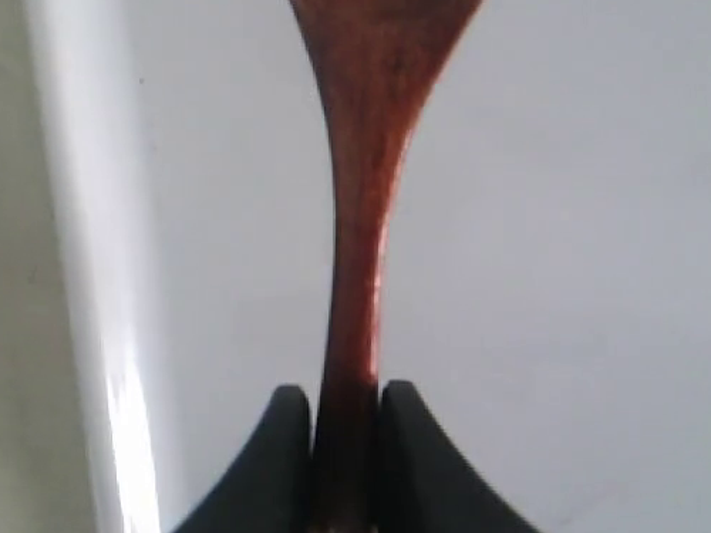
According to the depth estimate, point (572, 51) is 15.8cm from the camera.
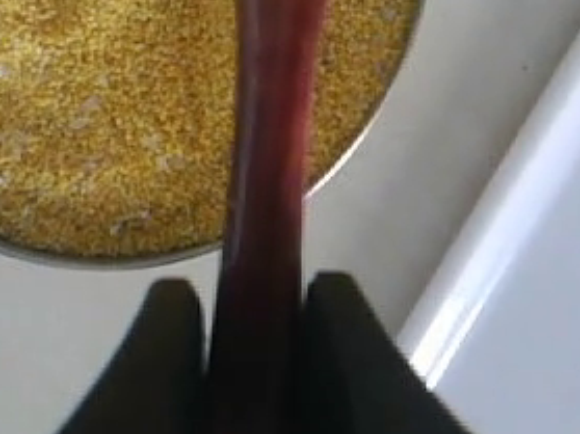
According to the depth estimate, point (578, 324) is 29.9cm from the camera.
